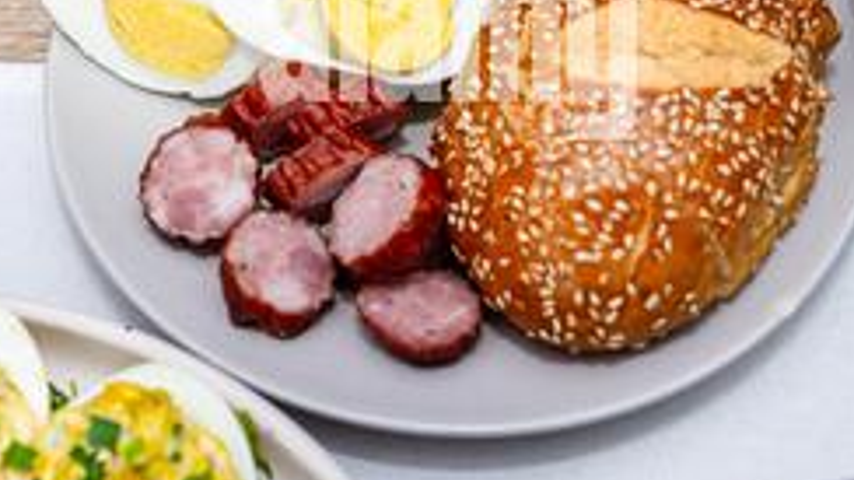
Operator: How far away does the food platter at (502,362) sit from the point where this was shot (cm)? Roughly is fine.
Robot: Around 75cm
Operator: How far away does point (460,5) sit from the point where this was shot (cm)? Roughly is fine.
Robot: Around 81cm
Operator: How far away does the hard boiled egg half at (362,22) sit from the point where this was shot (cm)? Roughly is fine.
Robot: Around 80cm
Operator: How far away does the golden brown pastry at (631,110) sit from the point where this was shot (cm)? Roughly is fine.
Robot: Around 75cm
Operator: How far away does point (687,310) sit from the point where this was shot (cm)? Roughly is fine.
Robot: Around 75cm
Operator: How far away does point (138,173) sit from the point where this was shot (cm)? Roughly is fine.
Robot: Around 79cm
